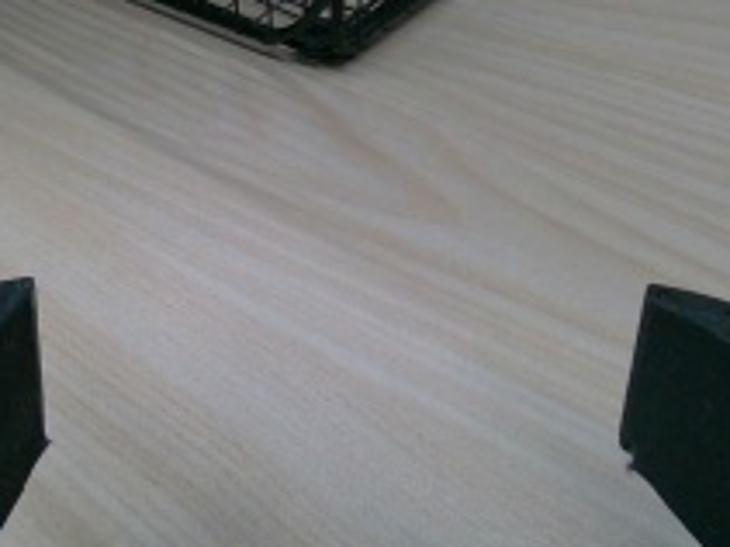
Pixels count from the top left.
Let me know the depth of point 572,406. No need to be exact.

Roughly 6 inches.

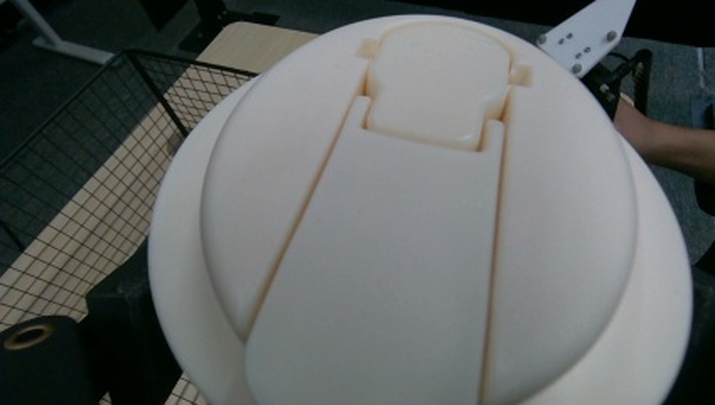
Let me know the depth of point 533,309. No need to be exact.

Roughly 2 inches.

